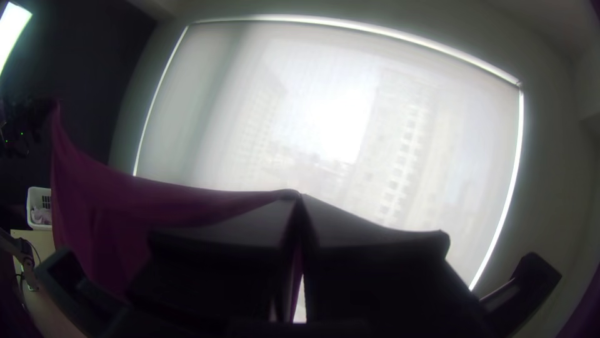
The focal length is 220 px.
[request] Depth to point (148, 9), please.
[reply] Approximately 1126mm.
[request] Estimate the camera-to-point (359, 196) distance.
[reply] Close to 722mm.
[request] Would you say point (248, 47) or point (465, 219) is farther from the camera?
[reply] Point (248, 47) is the more distant one.
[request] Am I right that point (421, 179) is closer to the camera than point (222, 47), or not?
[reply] yes
